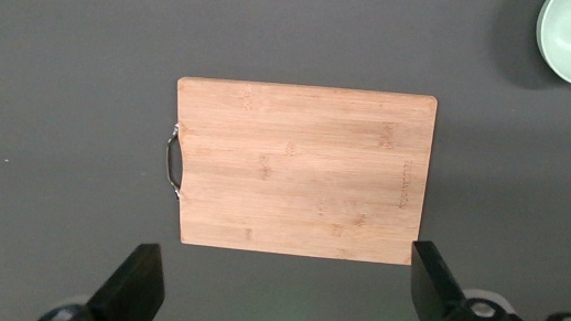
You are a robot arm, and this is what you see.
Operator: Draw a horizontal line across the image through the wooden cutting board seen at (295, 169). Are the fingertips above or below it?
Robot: below
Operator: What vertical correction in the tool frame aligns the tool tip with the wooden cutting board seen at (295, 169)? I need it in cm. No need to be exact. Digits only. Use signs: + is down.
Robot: 5
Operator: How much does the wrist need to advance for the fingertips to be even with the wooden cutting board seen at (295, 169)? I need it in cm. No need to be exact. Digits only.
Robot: 40
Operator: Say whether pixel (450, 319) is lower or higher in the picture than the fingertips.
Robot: lower
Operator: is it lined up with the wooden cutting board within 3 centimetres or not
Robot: no
